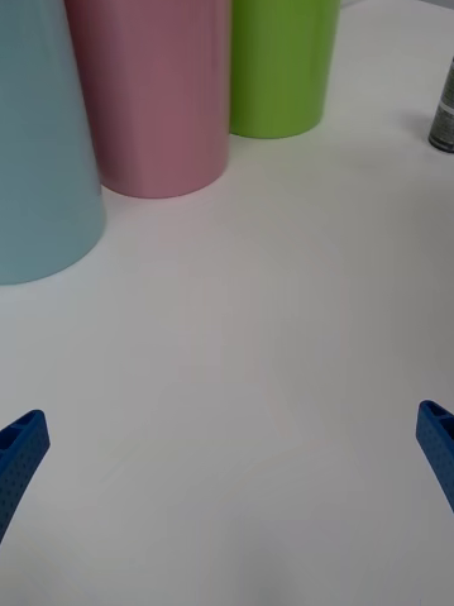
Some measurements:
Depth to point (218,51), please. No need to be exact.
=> 39 cm.
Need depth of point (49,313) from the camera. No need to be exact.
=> 37 cm.
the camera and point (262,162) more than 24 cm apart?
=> Yes.
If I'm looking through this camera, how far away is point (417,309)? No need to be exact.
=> 39 cm.
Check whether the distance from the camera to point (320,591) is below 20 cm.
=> No.
